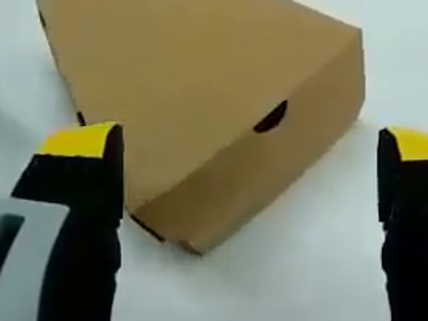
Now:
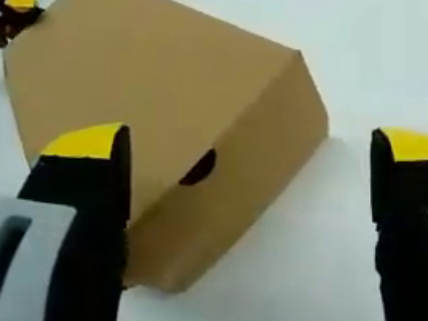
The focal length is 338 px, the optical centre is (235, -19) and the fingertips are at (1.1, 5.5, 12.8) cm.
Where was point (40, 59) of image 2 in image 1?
[84, 12]
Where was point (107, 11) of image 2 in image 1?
out of view
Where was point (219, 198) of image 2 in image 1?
[274, 153]
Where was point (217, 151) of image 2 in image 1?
[288, 103]
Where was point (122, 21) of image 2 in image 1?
out of view
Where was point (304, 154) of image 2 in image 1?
[342, 127]
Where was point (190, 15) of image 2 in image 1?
out of view
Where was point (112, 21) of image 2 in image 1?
out of view
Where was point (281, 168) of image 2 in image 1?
[327, 133]
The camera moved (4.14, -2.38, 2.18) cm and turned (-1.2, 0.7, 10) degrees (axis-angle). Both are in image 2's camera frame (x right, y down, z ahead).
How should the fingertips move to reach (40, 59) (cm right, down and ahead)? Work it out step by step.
In image 1: (84, 12)
Lens distortion: too large to triangulate
Estimated depth ≈ 25.4 cm
Right of the camera ≈ -17.1 cm
Down from the camera ≈ 6.9 cm
From the fingertips = (right, down, depth) - fingertips = (-17.1, 6.9, 25.4) - (1.1, 5.5, 12.8) = (-18.2, 1.4, 12.6) cm
Between the fingers? no
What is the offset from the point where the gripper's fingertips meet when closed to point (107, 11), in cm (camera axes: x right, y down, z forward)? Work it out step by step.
In image 1: out of view, so can't triangulate
Estimated depth ≈ 27.4 cm
Right of the camera ≈ -11.0 cm
Down from the camera ≈ 2.6 cm
From the fingertips = (right, down, depth) - fingertips = (-11.0, 2.6, 27.4) - (1.1, 5.5, 12.8) = (-12.1, -2.9, 14.6) cm
Between the fingers? no
